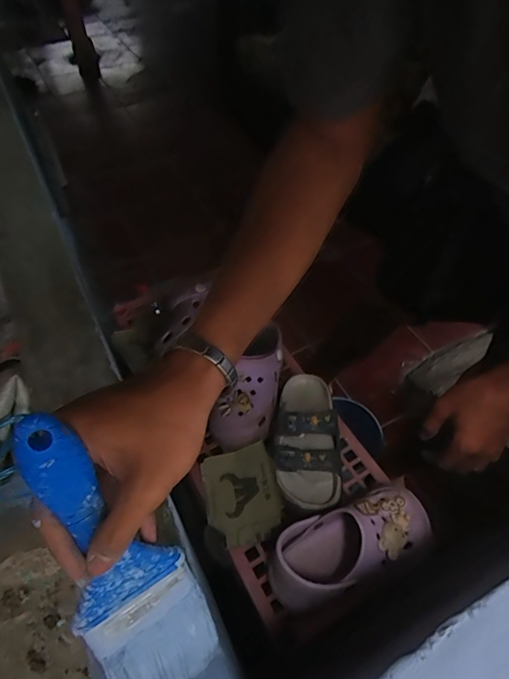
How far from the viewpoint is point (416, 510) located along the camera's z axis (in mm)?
469

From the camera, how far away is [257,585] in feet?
1.546

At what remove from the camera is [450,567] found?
821 mm

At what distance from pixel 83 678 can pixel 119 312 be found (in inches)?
21.10

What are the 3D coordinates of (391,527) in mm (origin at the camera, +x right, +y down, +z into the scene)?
(146, 200, 447)

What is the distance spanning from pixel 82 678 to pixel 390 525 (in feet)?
1.627

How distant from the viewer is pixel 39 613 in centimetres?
63.8

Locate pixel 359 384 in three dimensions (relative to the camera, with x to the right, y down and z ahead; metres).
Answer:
(0.296, 0.128, 1.191)

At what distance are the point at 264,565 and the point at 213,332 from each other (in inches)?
13.67

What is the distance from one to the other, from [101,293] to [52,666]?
1152 mm

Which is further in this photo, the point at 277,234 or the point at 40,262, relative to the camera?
the point at 40,262

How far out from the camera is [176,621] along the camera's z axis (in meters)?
0.288

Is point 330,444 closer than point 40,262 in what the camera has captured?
Yes

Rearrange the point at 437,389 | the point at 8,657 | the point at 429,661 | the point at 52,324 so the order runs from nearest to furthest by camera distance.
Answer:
the point at 429,661
the point at 52,324
the point at 8,657
the point at 437,389

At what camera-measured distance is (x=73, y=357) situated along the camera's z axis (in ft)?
1.625

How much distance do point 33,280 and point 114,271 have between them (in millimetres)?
1018

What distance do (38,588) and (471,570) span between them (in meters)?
0.768

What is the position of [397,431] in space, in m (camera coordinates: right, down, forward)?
(0.382, 0.246, 1.128)

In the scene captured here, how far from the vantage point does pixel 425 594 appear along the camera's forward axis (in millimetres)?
794

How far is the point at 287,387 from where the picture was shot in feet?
1.962

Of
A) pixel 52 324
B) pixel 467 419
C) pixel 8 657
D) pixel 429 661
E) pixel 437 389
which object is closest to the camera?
pixel 429 661

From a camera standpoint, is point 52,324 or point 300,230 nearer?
point 300,230

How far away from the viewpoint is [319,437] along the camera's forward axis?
21.41 inches
